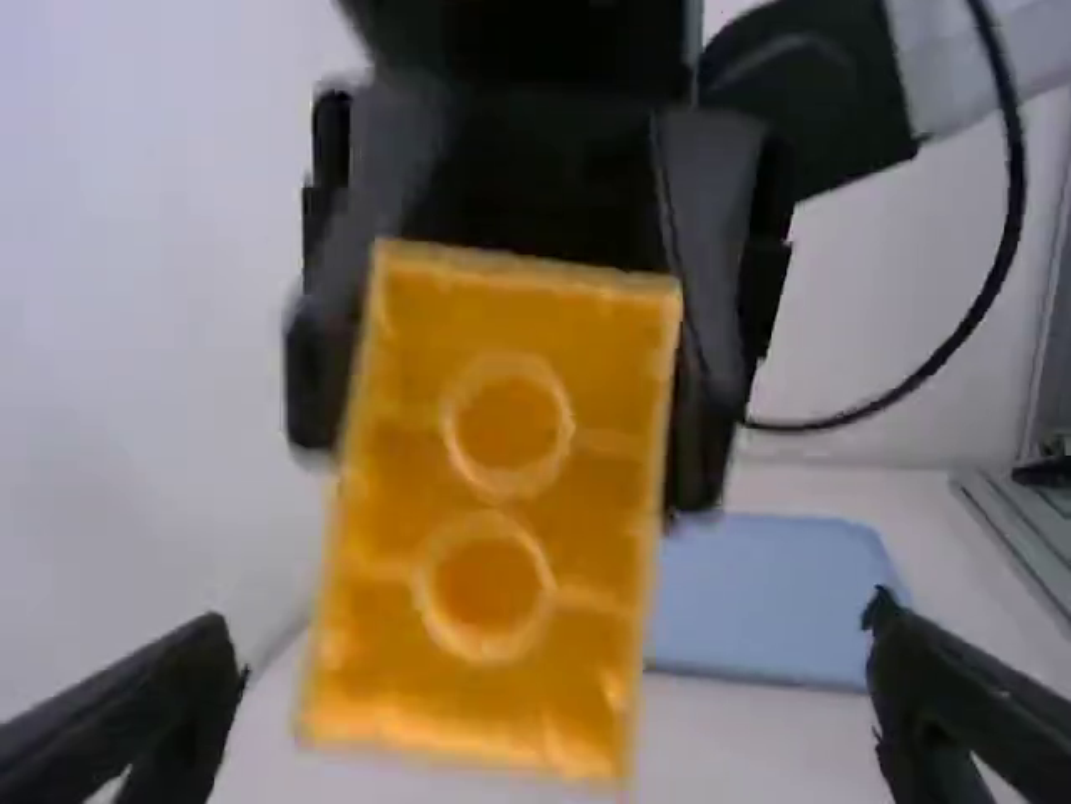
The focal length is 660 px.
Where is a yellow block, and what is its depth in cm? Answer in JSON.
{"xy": [496, 518], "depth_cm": 6.3}
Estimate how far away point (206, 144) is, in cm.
53.9
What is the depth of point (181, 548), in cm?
50.6
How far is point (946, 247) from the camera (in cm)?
81.8
